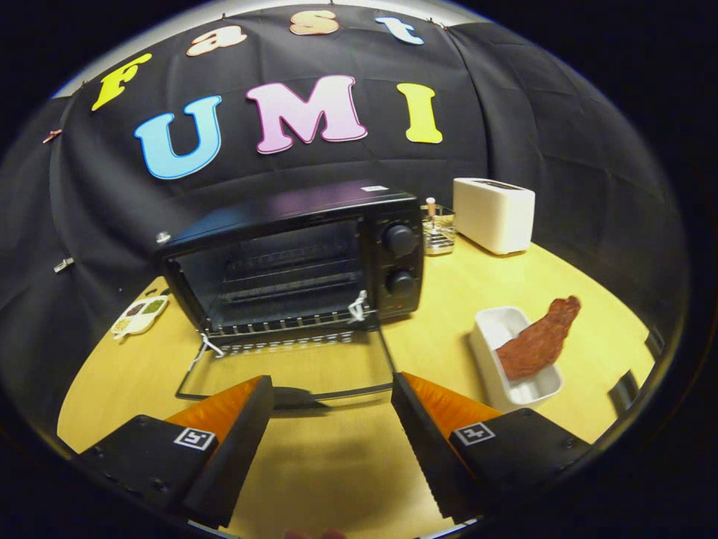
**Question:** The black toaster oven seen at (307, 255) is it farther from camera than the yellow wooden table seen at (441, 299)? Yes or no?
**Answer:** Yes.

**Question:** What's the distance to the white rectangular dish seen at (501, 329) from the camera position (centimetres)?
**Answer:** Roughly 28.2 centimetres.

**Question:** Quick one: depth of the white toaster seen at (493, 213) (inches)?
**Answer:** Roughly 18.1 inches.

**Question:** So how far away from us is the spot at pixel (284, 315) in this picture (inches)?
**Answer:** Roughly 13.0 inches.

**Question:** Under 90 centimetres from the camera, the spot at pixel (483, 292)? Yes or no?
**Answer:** Yes.

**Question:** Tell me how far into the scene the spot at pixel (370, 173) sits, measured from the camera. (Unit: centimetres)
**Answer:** Roughly 76.2 centimetres.

